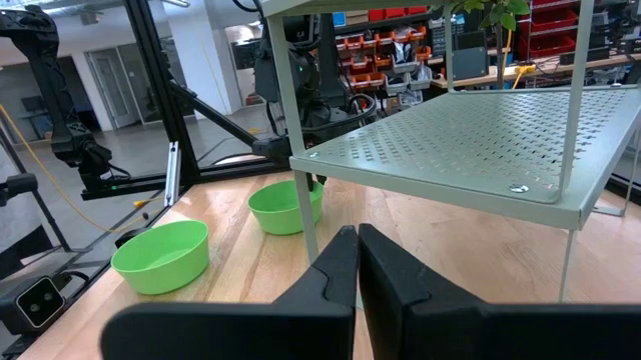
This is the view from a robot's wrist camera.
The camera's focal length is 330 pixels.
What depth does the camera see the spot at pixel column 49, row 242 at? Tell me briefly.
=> That's 259.8cm.
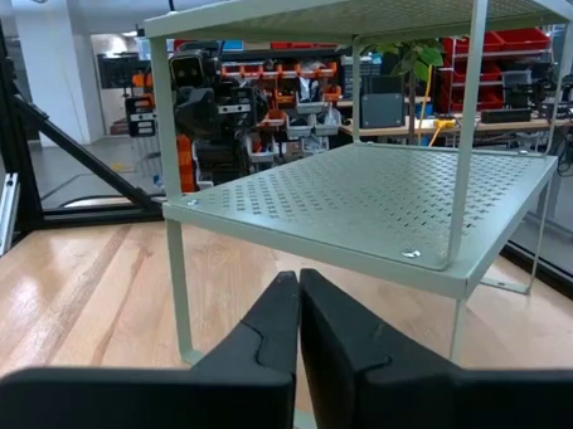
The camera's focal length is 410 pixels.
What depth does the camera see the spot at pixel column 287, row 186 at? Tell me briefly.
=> That's 36.4cm.
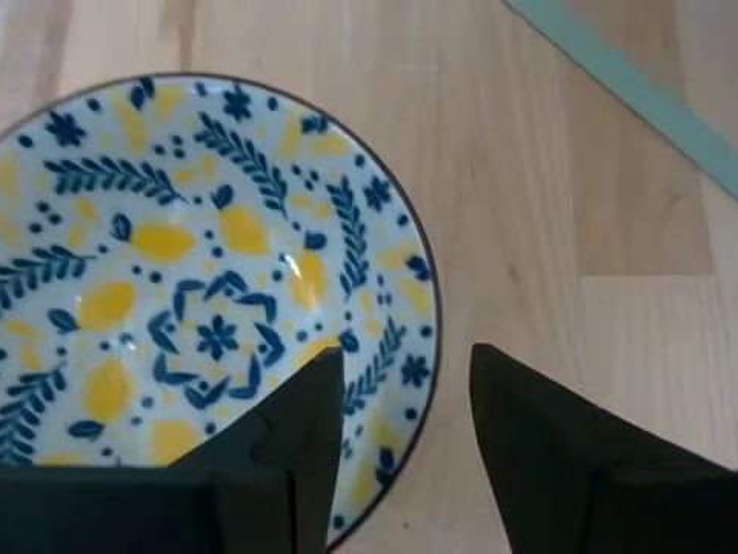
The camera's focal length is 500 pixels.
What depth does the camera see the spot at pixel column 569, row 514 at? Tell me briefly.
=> That's 6.5cm.
